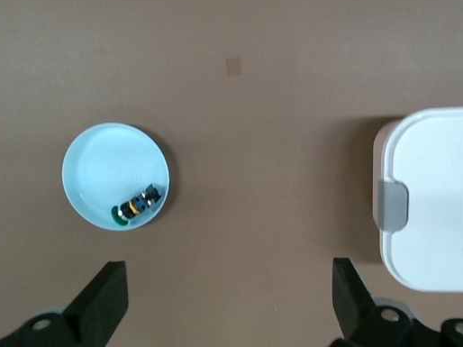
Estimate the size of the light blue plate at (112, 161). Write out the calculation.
Physical span ≈ 18.2 cm
Edges: (115, 123), (115, 230)
Span in pixels = 230 - 123 = 107 px
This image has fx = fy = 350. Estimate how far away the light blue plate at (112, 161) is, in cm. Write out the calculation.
Depth = focal length · physical span / span in pixels = 350 · 18.2 / 107 = 59.5 cm
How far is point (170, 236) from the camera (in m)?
0.615
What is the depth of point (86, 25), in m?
0.578
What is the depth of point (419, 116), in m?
0.426
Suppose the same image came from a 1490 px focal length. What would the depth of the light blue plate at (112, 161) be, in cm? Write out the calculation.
Depth = focal length · physical span / span in pixels = 1490 · 18.2 / 107 = 253.4 cm
